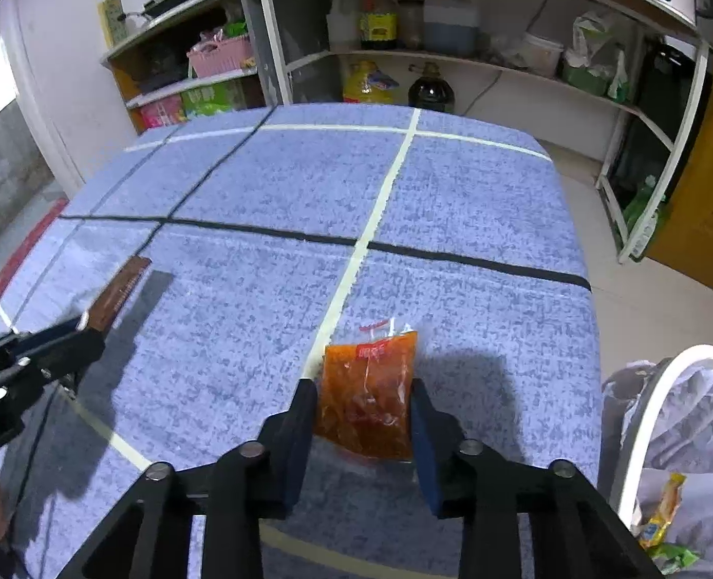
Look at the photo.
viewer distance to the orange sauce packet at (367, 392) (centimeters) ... 11
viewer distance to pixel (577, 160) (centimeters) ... 91
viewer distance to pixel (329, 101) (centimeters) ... 99
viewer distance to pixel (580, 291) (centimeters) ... 15
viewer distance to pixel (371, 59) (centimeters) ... 86
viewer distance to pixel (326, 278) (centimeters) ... 17
